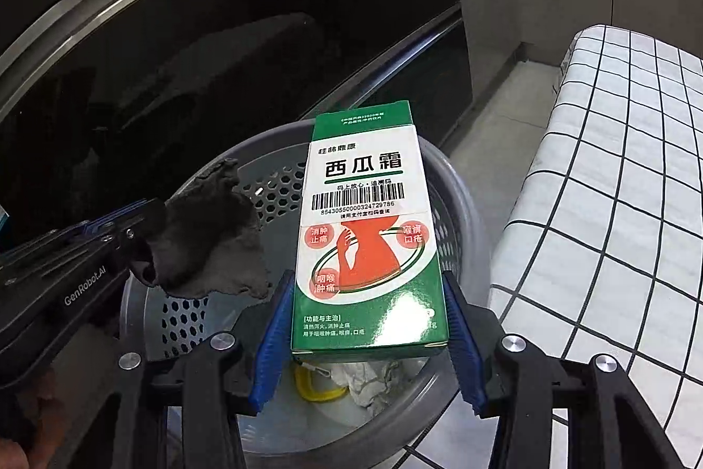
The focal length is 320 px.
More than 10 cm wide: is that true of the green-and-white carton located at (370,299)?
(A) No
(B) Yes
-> A
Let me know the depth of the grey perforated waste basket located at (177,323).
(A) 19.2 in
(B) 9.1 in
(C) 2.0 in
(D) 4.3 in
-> B
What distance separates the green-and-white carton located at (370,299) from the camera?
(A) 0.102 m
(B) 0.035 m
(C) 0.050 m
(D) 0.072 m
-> A
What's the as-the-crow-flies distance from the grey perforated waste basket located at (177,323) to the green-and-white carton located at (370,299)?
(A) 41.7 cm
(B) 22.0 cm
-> B
